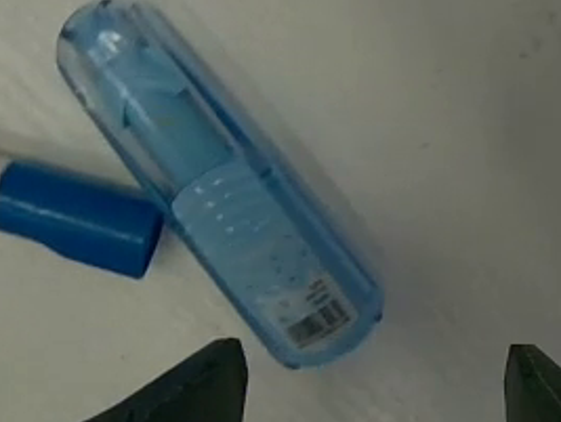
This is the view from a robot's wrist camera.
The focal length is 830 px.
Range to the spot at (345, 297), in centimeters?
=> 17.1cm
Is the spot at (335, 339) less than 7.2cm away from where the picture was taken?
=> No
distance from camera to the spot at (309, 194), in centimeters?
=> 17.5cm
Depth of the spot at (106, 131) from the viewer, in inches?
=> 6.5in
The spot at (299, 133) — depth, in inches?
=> 6.7in
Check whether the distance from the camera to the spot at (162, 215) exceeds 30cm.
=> No
